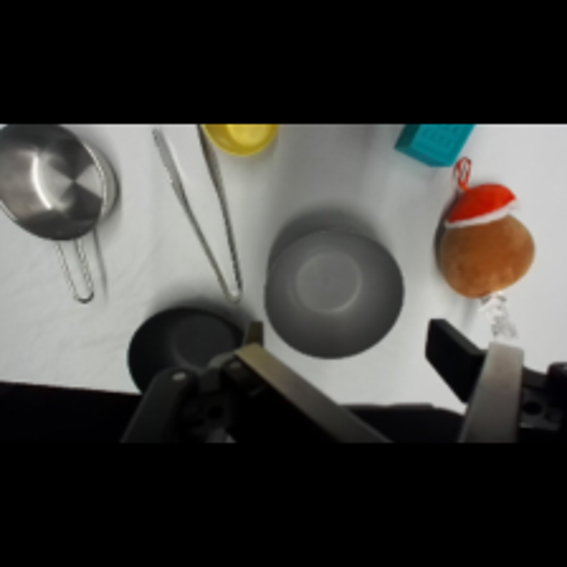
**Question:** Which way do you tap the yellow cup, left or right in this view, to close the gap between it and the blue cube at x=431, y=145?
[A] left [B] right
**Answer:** B

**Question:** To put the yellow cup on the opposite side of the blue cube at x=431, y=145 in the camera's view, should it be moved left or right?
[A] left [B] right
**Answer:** B

